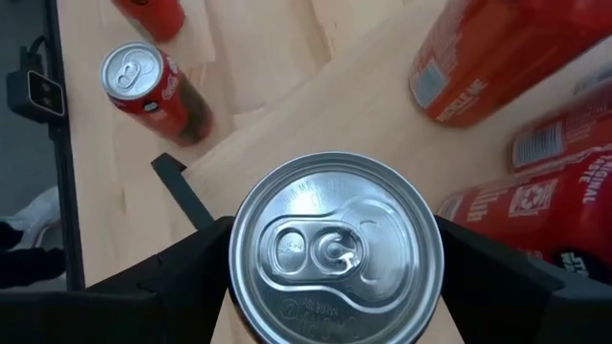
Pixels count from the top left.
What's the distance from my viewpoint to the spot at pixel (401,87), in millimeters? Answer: 221
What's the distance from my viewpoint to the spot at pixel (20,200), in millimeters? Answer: 1197
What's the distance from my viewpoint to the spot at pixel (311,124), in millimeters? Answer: 217
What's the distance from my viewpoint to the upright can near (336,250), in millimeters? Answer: 79
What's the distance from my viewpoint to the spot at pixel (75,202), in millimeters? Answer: 361
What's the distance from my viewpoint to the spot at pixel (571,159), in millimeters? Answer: 109
